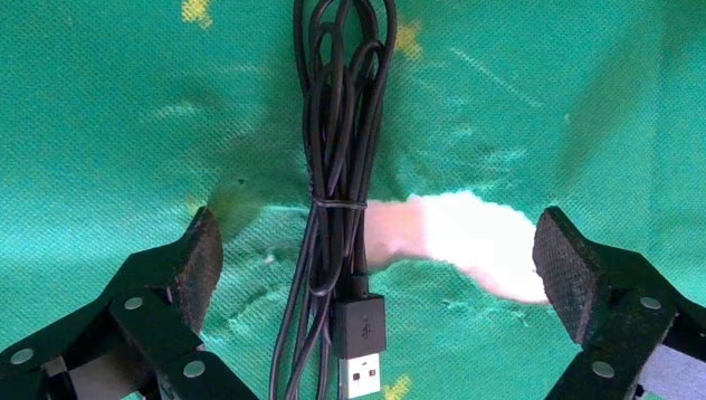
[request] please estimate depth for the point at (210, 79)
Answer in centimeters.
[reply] 15.5 centimeters.
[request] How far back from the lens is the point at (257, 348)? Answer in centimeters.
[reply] 16.6 centimeters.
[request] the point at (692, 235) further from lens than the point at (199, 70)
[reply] Yes.
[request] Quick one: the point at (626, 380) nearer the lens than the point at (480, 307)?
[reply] Yes.
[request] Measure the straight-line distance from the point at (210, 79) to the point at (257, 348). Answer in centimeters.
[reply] 9.1 centimeters.
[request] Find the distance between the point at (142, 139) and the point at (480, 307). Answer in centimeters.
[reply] 12.9 centimeters.
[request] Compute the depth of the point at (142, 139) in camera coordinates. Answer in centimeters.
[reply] 15.4 centimeters.
